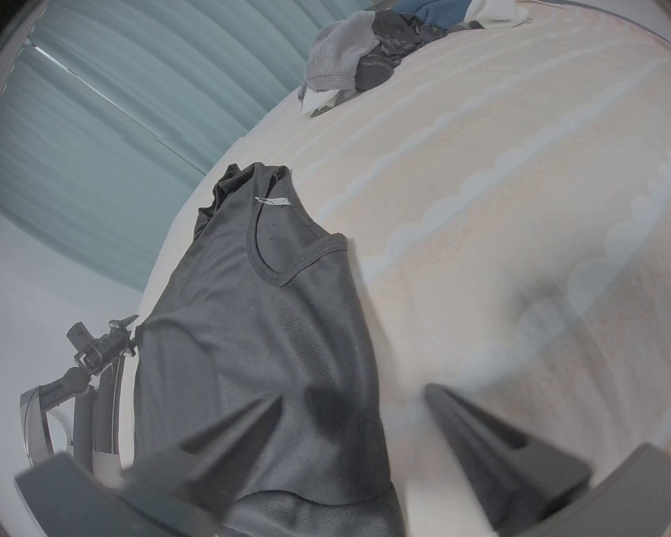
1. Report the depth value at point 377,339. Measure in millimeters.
98 mm
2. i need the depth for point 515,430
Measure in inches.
1.7 in
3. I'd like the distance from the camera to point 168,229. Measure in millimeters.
1565 mm
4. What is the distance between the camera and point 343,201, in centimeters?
16.2 cm
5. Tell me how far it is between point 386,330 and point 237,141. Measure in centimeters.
127.1 cm
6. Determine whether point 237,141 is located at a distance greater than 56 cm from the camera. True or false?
true
